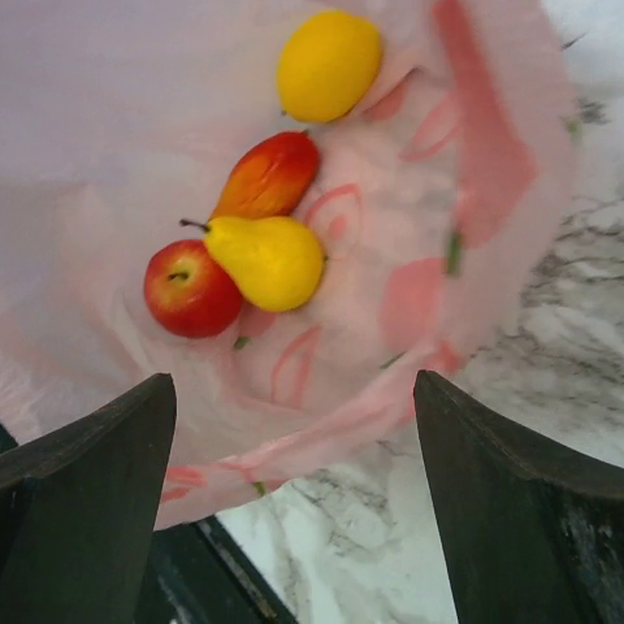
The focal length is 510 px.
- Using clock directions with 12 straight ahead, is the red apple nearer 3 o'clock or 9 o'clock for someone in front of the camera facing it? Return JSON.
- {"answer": "3 o'clock"}
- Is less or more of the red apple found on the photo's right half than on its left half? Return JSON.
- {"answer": "less"}
